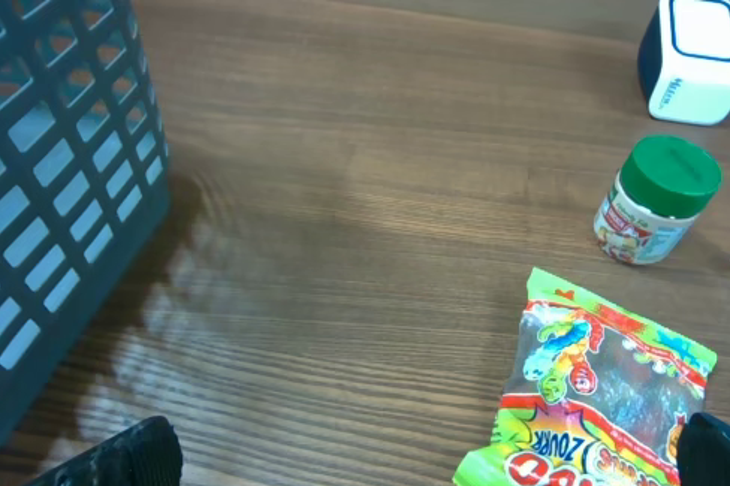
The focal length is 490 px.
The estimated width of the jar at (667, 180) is 0.064 m.
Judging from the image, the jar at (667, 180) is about 0.101 m long.
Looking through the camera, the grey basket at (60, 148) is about 0.255 m away.
